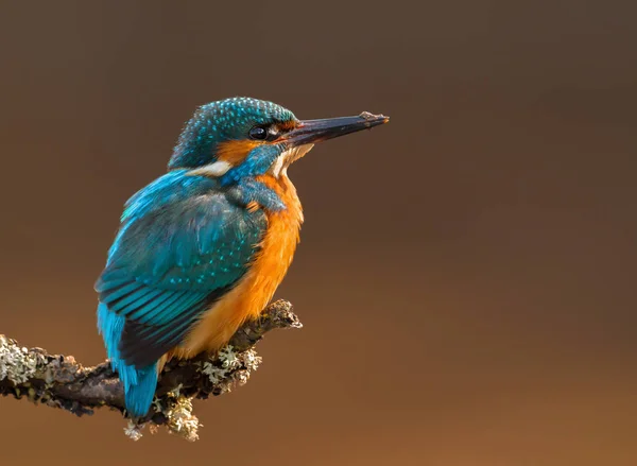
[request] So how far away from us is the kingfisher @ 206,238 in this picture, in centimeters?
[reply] 42.5cm
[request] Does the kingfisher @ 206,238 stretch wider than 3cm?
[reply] Yes
